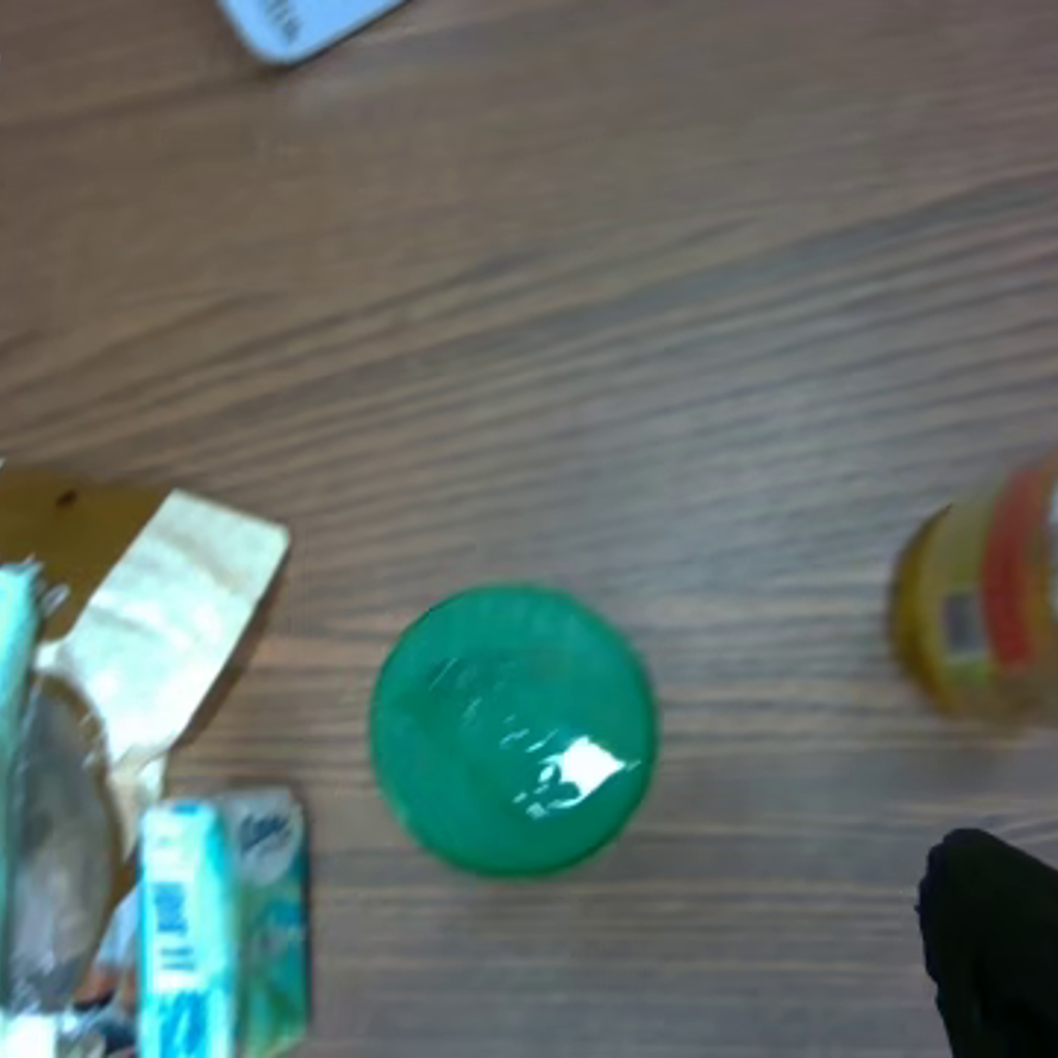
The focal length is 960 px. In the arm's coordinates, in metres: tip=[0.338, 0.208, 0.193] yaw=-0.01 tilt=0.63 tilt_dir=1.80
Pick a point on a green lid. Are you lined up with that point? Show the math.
Green lid: pixel (512, 700)
Going straight down, the gripper lands at: (559, 784)
Offset right in the image: about -0.010 m
Offset up in the image: about 0.018 m
Image right, in the arm's axes = (cos(yaw), sin(yaw)) = (cos(-0.01), sin(-0.01)) = (1.000, -0.010)
Image up, in the arm's axes = (-sin(yaw), cos(yaw)) = (0.010, 1.000)
Move = offset right * image right + offset up * image up = -0.010 * (1.000, -0.010) + 0.018 * (0.010, 1.000) = (-0.010, 0.018) m
Target = tip + move = (0.338, 0.208) + (-0.010, 0.018) = (0.328, 0.226) m
Length of the move = sqrt((-0.010)^2 + 0.018^2) = 0.021 m
Lined up (within 0.02 m)? 0.021 >= 0.02, so no
